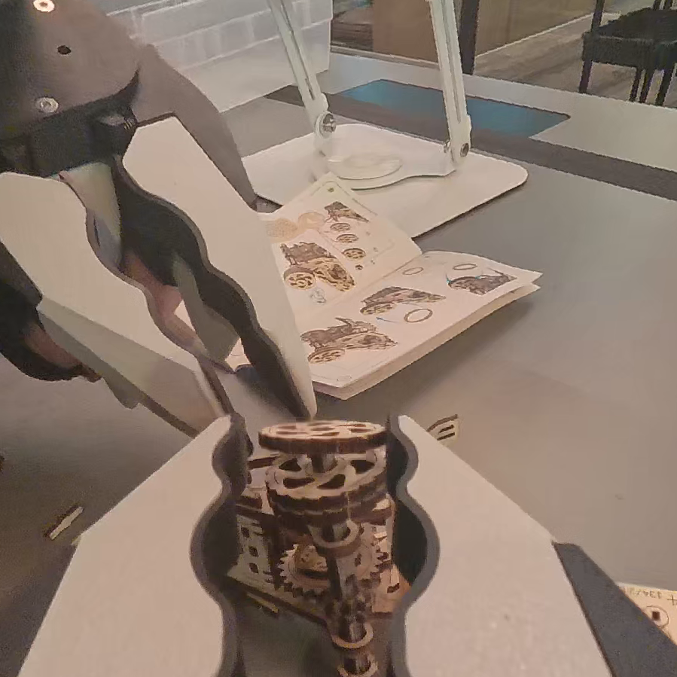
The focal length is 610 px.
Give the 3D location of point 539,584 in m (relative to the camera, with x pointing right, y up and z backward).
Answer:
(0.028, -0.035, -0.081)

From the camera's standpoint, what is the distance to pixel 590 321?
350mm

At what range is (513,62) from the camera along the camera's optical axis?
357.2cm

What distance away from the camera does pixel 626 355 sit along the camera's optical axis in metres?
0.322

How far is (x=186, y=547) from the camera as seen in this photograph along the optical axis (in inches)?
3.37

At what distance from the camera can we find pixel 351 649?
6.28 inches

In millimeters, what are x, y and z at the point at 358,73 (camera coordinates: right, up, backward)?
(20, 300, -830)

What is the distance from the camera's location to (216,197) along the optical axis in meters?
0.192

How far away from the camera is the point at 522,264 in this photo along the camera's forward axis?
409 millimetres

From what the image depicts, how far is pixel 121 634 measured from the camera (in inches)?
2.74

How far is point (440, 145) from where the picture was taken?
0.586 meters
